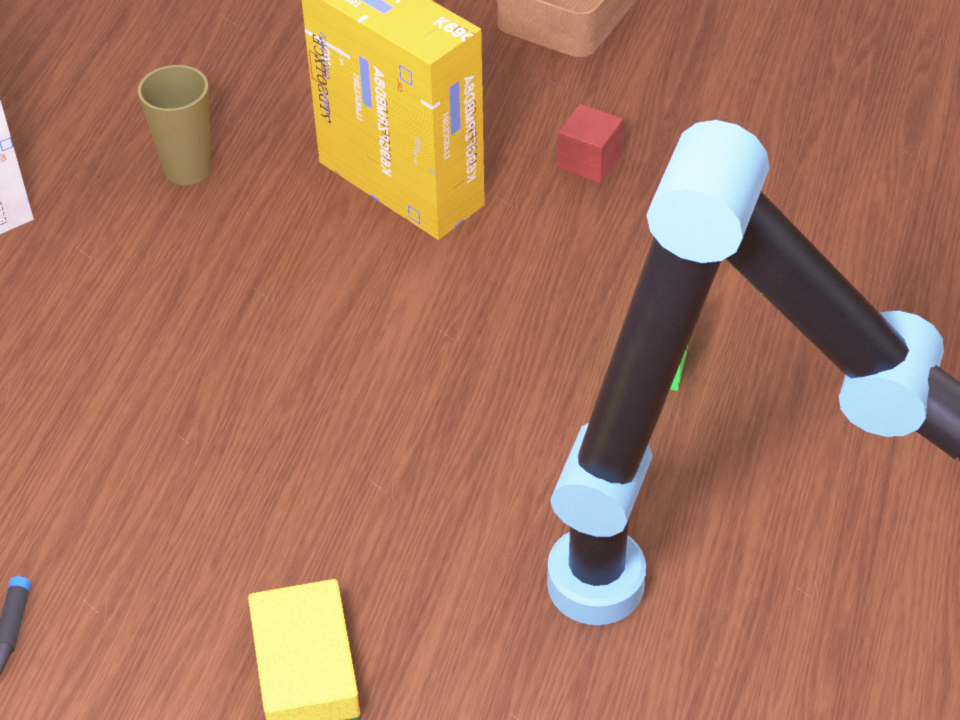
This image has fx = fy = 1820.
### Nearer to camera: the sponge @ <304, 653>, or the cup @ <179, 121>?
The sponge.

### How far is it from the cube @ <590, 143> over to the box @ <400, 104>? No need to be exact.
0.2 m.

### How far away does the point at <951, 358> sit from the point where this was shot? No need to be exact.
1.7 m.

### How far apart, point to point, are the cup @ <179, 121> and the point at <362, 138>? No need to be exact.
0.2 m.

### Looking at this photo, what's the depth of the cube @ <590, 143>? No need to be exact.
1.8 m.

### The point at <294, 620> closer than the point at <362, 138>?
Yep.

